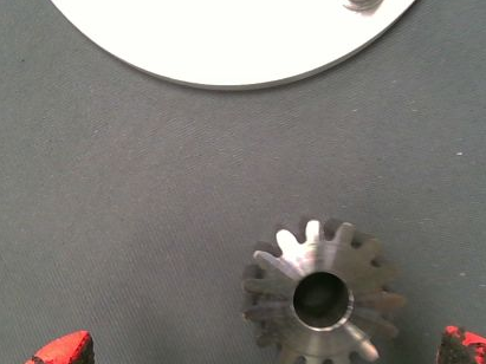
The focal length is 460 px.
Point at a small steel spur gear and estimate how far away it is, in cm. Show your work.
Pixel: (322, 297)
Edges: (284, 229), (353, 352)
Span in the image = sqrt((353 - 284)^2 + (352 - 229)^2) = 141 px
Real span: about 3.7 cm
Distance = focal length * real span / span in the image = 460 * 3.7 / 141 = 12.1 cm
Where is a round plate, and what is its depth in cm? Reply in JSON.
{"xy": [232, 18], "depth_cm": 13.5}
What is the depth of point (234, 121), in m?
0.142
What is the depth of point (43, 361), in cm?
8.2
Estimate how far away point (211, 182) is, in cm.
14.4
